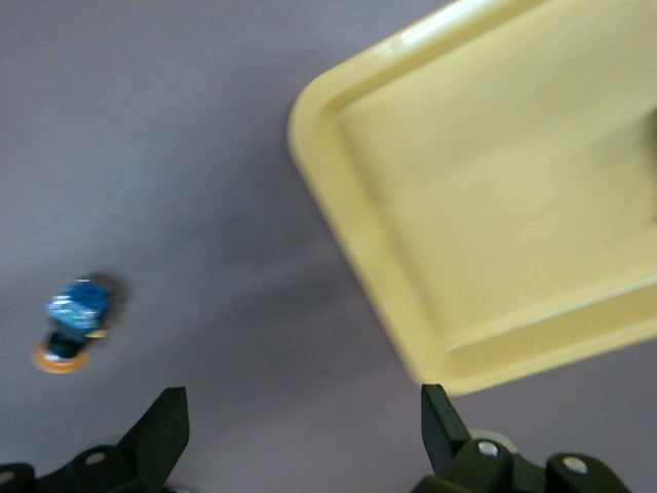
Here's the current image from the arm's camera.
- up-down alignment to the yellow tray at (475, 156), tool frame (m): up by 0.109
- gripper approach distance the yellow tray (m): 0.117
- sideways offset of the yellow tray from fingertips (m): right by 0.110
